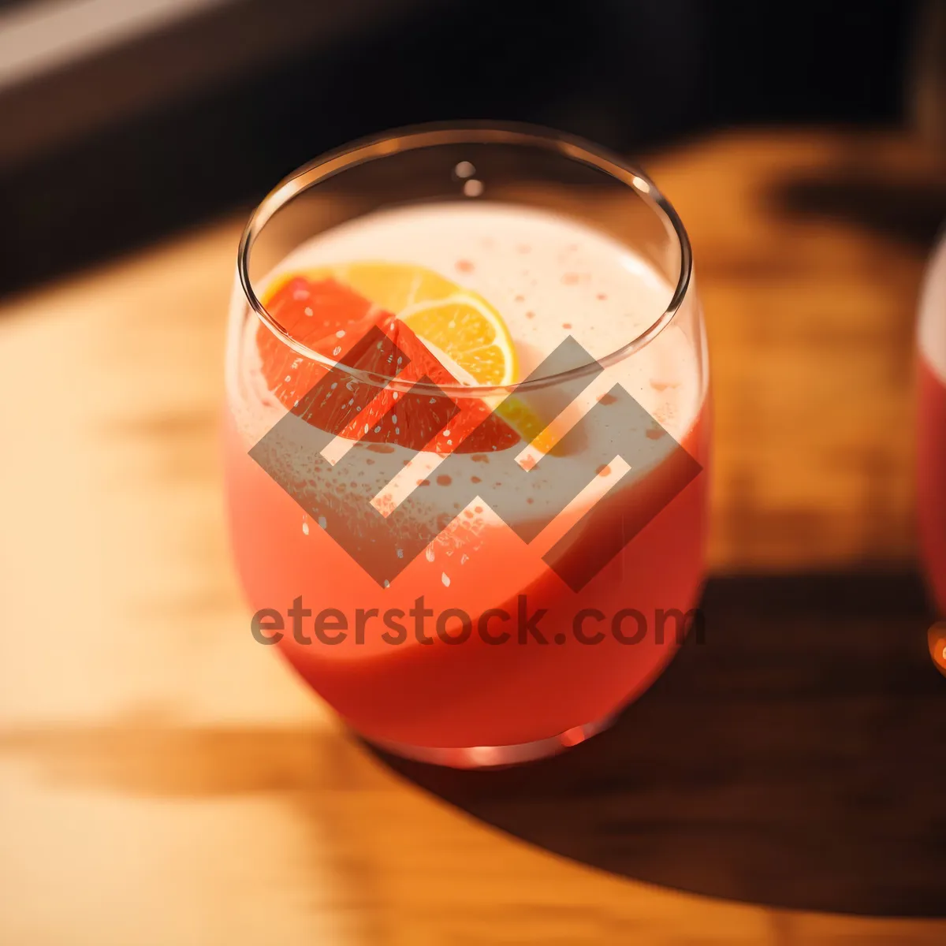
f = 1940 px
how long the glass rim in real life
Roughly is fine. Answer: Around 0.08m long.
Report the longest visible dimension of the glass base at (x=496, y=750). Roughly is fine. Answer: Roughly 0.04m at its longest.
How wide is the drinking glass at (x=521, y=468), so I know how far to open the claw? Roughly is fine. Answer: My estimate is 0.08m.
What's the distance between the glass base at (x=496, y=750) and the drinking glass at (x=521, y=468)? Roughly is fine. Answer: I get 0.07m.
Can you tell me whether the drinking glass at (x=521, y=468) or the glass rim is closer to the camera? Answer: That's the drinking glass.
